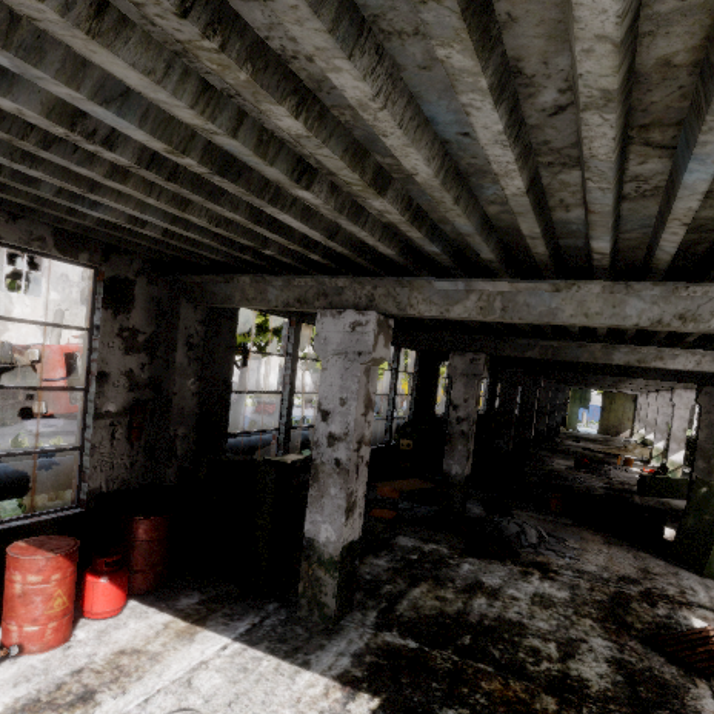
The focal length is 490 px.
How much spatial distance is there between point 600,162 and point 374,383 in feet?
13.3

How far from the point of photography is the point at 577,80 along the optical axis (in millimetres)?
2144

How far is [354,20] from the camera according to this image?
7.07 feet

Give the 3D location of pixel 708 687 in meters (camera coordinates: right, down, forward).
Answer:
(4.08, 3.83, 5.19)

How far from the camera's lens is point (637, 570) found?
8.84 meters

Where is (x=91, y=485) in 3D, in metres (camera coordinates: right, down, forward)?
(-3.48, 1.73, 6.57)

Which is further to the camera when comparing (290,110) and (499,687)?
(499,687)

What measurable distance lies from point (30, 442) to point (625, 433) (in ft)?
139

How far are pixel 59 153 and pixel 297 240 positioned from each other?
232 cm

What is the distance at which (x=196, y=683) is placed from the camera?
4633 millimetres

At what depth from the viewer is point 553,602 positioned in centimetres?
711

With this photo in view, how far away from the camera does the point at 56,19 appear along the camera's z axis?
2.23 m

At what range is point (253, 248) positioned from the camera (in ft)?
21.3

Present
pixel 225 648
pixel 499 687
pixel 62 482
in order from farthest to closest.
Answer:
pixel 62 482 > pixel 225 648 > pixel 499 687

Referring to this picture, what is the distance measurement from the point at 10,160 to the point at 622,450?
1259 inches

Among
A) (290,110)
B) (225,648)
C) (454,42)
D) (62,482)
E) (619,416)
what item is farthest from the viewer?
(619,416)

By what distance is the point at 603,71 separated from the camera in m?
2.05

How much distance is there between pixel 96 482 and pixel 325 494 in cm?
312

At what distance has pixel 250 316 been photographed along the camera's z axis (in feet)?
51.4

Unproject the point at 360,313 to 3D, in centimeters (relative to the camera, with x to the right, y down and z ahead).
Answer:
(7, -50, 604)

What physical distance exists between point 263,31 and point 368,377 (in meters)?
4.25

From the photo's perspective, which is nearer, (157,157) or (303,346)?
(157,157)

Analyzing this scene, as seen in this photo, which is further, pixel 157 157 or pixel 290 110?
pixel 157 157
